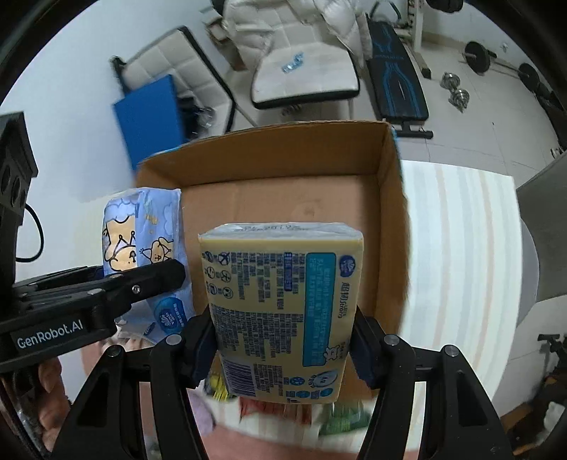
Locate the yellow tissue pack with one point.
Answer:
<284, 304>
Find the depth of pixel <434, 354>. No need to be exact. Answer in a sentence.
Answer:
Pixel <434, 354> is at a depth of 6 centimetres.
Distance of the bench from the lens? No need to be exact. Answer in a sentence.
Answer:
The bench sits 82 centimetres from the camera.
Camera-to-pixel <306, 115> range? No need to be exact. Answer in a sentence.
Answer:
The camera sees pixel <306, 115> at a depth of 106 centimetres.
